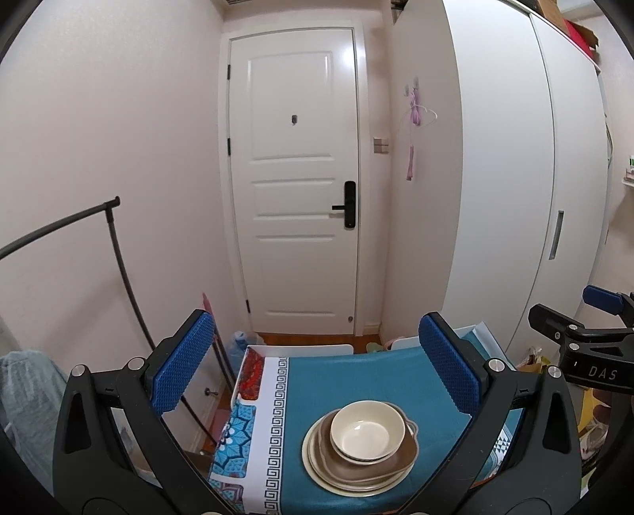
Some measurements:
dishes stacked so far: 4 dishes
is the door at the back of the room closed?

yes, the door is shut.

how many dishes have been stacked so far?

4 dishes have been stacked so far.

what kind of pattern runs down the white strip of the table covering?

it's a dark greek key style pattern of squared-off spirals.

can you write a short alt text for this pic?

a robot gripper's view of stacked bowls and plates on a covered table, with a white door and tall cabinet behind.

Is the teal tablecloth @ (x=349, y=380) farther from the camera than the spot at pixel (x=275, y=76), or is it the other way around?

spot at pixel (x=275, y=76)

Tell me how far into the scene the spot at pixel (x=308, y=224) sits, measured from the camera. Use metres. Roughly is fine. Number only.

1.4

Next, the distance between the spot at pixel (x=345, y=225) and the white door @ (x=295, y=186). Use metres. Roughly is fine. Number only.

0.4

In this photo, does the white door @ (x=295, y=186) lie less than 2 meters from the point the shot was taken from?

Yep.

